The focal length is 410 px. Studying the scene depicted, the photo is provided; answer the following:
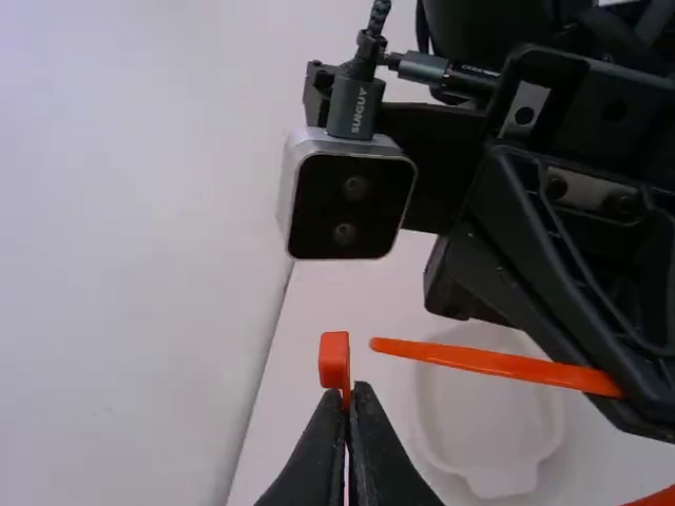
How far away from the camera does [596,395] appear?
0.276 ft

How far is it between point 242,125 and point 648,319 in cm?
92.5

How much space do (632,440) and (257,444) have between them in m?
0.43

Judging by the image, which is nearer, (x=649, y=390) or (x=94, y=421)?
(x=649, y=390)

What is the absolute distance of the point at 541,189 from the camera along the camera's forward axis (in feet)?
0.37

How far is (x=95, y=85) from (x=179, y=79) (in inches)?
8.97

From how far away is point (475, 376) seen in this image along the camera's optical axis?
0.49 metres

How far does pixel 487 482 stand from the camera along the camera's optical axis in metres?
0.36

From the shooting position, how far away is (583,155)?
0.13m

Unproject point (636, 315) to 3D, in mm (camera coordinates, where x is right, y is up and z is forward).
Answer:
(74, -15, 104)

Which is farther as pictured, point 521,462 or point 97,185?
point 97,185

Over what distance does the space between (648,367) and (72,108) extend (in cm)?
60.5

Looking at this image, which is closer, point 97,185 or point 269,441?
point 97,185

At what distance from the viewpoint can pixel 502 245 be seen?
116 mm

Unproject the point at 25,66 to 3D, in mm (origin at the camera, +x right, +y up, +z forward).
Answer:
(-356, 211, 453)

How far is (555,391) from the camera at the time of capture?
0.42 metres

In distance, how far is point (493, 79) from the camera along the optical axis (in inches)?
6.33
